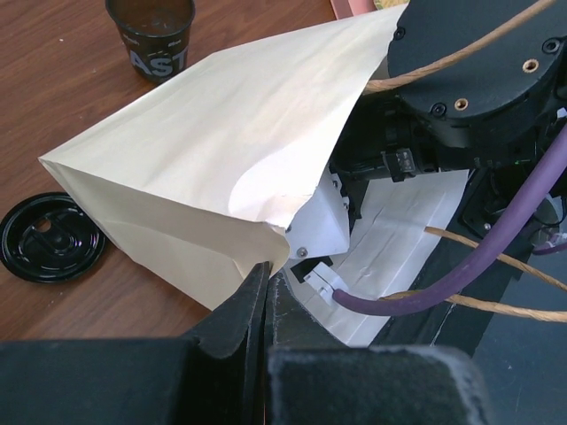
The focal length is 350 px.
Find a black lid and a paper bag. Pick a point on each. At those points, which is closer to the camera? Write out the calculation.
Black lid: at (51, 243), depth: about 33.7 cm
Paper bag: at (193, 177), depth: about 15.8 cm
Depths: 15.8 < 33.7
Answer: paper bag
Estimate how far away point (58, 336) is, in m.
0.320
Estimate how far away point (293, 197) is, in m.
0.122
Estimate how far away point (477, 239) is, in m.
0.470
